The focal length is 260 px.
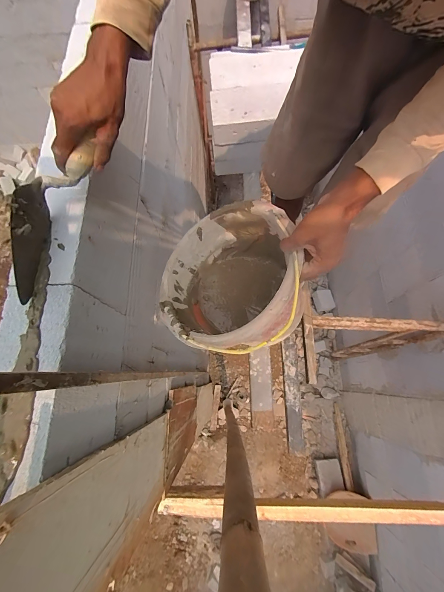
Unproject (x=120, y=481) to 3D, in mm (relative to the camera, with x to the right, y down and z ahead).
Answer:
(-191, 351, 499)

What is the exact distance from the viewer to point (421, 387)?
1.60 metres

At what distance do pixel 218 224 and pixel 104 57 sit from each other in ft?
1.01

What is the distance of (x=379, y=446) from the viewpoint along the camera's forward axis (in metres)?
2.11

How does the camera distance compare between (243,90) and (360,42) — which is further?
(243,90)

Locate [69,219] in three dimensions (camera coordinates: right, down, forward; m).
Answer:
(-0.242, -0.122, 0.419)

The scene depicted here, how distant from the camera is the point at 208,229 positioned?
57.3cm

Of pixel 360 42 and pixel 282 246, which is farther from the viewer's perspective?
pixel 360 42

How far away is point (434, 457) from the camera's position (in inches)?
58.60

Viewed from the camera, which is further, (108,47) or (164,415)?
(164,415)

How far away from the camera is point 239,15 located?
1921mm

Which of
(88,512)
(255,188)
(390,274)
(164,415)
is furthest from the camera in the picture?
(390,274)

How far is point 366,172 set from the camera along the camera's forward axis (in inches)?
12.73

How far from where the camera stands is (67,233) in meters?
0.41

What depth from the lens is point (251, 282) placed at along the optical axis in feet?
1.98

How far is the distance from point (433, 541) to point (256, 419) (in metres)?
1.52

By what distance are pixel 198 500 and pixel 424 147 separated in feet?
3.49

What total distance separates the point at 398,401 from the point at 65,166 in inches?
89.06

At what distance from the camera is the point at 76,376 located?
1.063ft

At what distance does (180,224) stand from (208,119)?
174.3cm

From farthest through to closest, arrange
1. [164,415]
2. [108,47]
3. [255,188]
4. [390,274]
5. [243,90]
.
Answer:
1. [390,274]
2. [255,188]
3. [243,90]
4. [164,415]
5. [108,47]

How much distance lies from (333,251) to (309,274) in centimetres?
4.6

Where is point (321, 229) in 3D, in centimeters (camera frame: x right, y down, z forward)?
(12.9, -8.7, 34.5)
